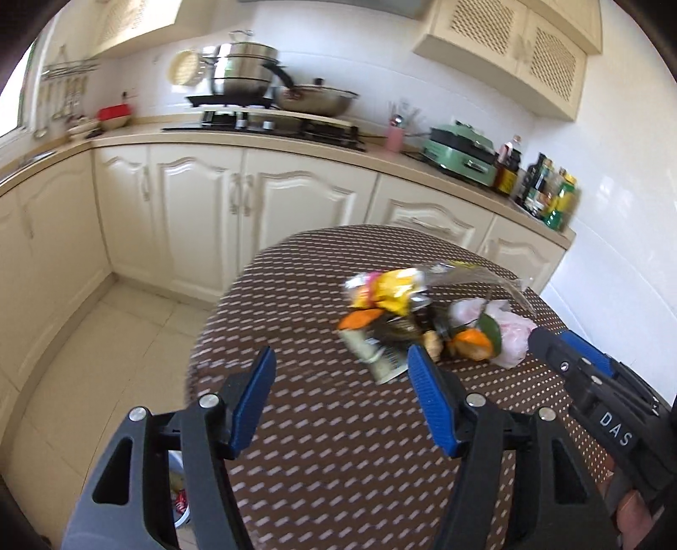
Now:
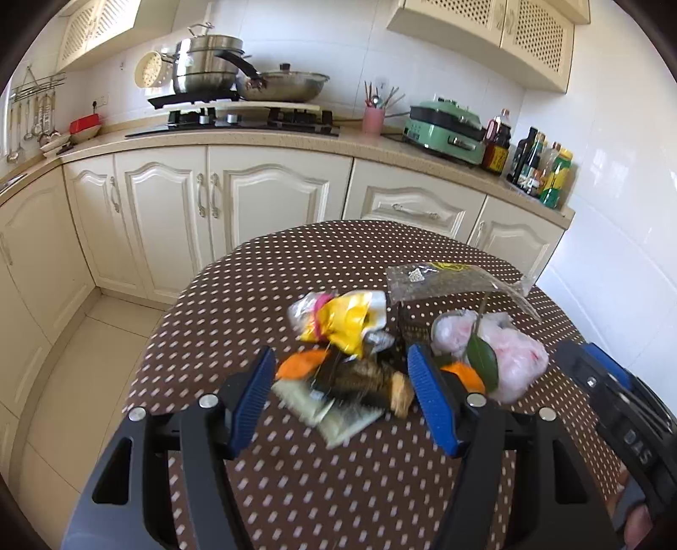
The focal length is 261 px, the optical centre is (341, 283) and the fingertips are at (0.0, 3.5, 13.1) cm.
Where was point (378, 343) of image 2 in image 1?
[422, 303]
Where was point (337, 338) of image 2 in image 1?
[385, 303]
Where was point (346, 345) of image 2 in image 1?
[394, 307]
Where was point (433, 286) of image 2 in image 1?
[451, 277]
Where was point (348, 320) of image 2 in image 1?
[397, 287]
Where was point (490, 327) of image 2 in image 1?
[495, 309]
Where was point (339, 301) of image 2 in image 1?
[389, 274]
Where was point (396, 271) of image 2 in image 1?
[421, 266]
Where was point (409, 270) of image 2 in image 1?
[431, 266]
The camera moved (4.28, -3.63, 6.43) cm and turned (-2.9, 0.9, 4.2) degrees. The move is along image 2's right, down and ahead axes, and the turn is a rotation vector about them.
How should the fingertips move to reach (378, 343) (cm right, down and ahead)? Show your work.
In image 1: (422, 303)
Lens distortion: small
Without the rotation = (422, 303) rotated by (2.9, -0.9, -4.2) degrees = (418, 284)
Parallax in y = 284 - 343 = -59 px
Pixels from centre = 284 - 283 = 1 px
Depth = (focal length * move down - pixels from centre * move ahead) / parallax = (261 * (-3.63) - 1 * 6.43) / (-59) = (-947.43 - 6.43) / (-59) = -953.86 / (-59) = 16.2 cm
Right of the camera = (x - centre x) * depth / focal length = (378 - 341) * 16.2 / 261 = 2.3 cm
Down from the camera = (y - centre y) * depth / focal length = (343 - 283) * 16.2 / 261 = 3.7 cm
From the fingertips = (right, down, depth) - fingertips = (2.3, 3.7, 16.2) - (0.0, 3.5, 13.1) = (2.3, 0.2, 3.1) cm
Is that point where the fingertips would close? no
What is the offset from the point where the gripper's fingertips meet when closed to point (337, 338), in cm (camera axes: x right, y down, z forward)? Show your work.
In image 1: (385, 303)
Lens distortion: small
Without the rotation = (385, 303) rotated by (2.9, -0.9, -4.2) degrees = (382, 287)
Parallax in y = 287 - 338 = -51 px
Pixels from centre = 287 - 283 = 4 px
Depth = (focal length * move down - pixels from centre * move ahead) / parallax = (261 * (-3.63) - 4 * 6.43) / (-51) = (-947.43 - 25.72) / (-51) = -973.15 / (-51) = 19.1 cm
Right of the camera = (x - centre x) * depth / focal length = (337 - 341) * 19.1 / 261 = -0.3 cm
Down from the camera = (y - centre y) * depth / focal length = (338 - 283) * 19.1 / 261 = 4.0 cm
From the fingertips = (right, down, depth) - fingertips = (-0.3, 4.0, 19.1) - (0.0, 3.5, 13.1) = (-0.3, 0.5, 6.0) cm
Is that point where the fingertips would close? no
